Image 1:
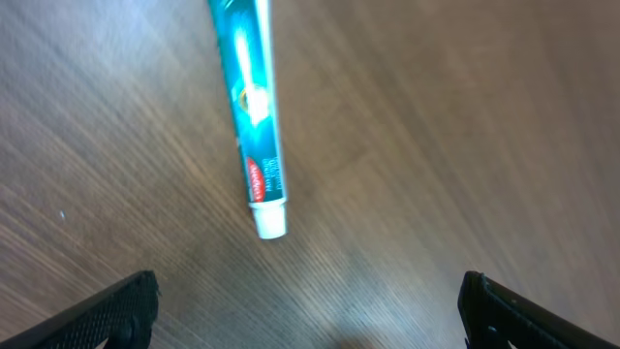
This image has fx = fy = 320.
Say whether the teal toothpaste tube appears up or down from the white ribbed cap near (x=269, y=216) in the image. up
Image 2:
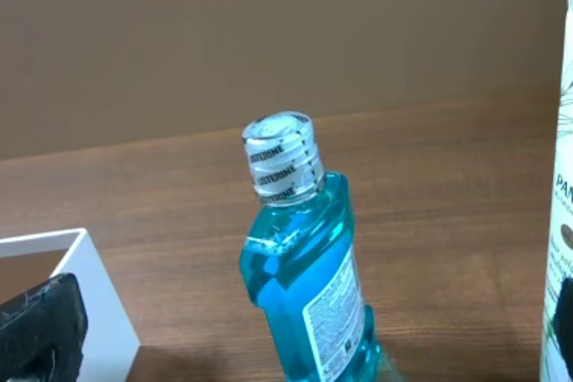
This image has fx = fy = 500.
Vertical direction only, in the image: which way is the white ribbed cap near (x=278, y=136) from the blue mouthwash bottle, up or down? up
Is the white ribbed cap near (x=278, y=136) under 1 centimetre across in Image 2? no
